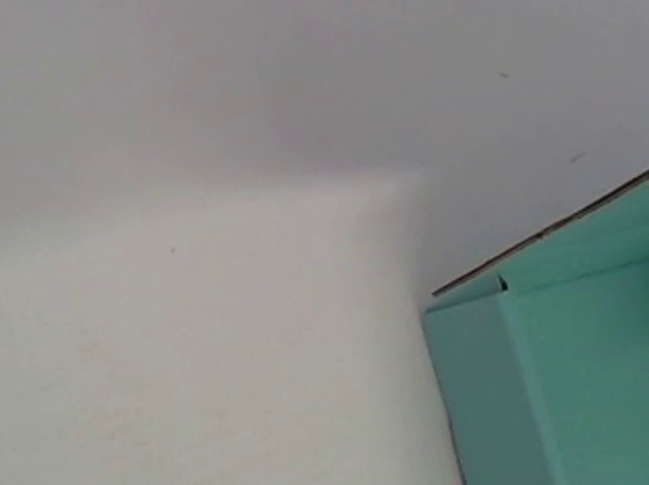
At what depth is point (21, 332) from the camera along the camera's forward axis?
197 millimetres

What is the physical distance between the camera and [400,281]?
0.241 metres

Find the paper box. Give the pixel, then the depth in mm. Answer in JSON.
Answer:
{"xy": [645, 436], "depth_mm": 264}

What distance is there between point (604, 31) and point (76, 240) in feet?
0.688

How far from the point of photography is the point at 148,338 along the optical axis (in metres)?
0.208

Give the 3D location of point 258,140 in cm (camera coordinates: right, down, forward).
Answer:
(-1.9, -3.0, 23.2)

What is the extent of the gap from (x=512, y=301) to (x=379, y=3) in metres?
0.111

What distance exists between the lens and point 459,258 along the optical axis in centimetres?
25.1

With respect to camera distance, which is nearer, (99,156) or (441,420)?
(99,156)

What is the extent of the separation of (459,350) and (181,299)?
3.09 inches

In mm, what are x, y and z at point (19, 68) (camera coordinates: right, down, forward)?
(-79, -45, 209)

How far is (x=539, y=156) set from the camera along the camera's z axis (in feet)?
0.896

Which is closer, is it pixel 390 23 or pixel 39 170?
pixel 39 170

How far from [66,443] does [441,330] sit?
0.105 meters

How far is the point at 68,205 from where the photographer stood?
0.207m

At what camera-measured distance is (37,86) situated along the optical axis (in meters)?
0.210

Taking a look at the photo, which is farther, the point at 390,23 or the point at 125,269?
the point at 390,23

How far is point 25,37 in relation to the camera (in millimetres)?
211
